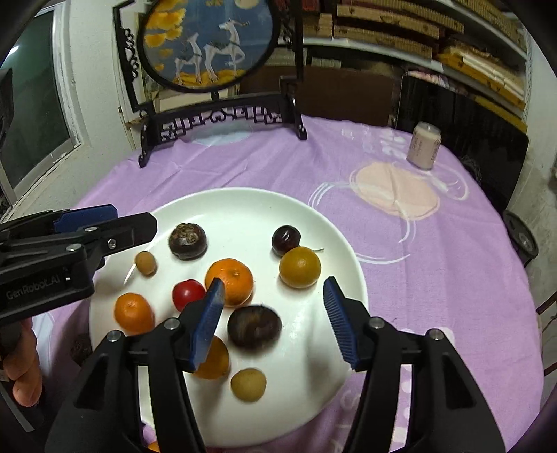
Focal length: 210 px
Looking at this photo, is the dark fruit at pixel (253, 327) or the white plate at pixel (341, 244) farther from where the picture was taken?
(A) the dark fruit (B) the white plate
B
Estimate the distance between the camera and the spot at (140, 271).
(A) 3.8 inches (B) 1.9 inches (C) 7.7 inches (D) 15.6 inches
C
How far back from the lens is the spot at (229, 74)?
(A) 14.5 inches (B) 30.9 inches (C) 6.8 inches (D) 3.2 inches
A
